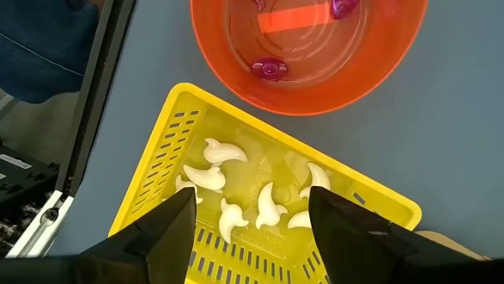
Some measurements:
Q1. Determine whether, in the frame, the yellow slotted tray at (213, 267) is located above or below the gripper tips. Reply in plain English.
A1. The yellow slotted tray at (213, 267) appears below the gripper tips in the frame.

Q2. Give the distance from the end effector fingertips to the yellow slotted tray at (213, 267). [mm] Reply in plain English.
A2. About 108 mm.

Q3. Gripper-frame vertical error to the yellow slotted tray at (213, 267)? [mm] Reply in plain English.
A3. The gripper should go 88 mm down.

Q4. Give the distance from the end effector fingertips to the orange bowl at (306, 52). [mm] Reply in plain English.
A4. About 122 mm.

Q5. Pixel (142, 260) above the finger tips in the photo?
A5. No.

